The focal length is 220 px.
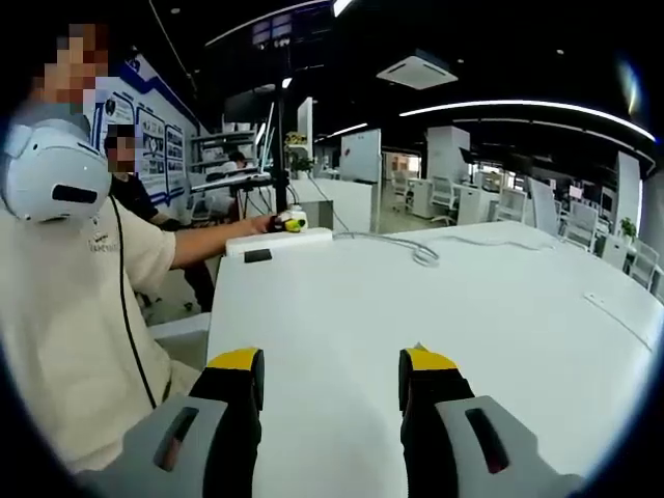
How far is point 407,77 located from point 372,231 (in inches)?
99.61

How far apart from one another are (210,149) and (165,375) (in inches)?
234.70

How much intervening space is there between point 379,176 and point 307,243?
197.1cm

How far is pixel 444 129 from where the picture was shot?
5.14m

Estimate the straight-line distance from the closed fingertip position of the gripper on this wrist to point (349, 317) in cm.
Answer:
10.3

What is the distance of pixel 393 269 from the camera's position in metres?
0.34

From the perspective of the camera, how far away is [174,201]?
279.4 centimetres

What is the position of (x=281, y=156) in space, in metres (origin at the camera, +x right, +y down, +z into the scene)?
(-0.201, -0.389, 0.810)

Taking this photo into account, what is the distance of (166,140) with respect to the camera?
7.245 feet

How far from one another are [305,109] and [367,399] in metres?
3.71

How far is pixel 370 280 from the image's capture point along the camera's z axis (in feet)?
1.01

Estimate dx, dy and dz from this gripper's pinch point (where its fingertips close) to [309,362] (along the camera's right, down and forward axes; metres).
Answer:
(-0.030, 0.039, 0.042)

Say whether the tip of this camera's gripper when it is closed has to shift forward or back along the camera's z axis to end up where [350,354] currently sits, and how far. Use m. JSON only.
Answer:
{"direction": "forward", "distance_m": 0.052}

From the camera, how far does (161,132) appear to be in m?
1.96

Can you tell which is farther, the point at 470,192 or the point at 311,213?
the point at 470,192

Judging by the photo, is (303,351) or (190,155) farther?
(190,155)

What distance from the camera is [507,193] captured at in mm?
2381

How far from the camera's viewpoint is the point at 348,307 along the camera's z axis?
0.25 meters

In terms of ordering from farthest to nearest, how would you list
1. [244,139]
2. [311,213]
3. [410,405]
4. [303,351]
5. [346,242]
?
[244,139] > [311,213] > [346,242] > [303,351] > [410,405]

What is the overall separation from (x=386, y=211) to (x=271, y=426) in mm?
4852

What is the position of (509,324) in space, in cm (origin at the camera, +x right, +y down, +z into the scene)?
(21.8, 8.8, 19.0)

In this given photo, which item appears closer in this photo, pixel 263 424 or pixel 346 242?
pixel 263 424

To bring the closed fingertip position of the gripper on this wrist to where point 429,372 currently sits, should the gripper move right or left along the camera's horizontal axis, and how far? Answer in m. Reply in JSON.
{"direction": "right", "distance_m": 0.030}

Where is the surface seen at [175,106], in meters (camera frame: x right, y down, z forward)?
(-2.587, -2.430, 2.316)

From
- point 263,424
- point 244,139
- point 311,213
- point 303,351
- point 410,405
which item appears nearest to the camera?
point 410,405

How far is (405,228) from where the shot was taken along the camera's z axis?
3.38 m

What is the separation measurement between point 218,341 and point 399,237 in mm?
434
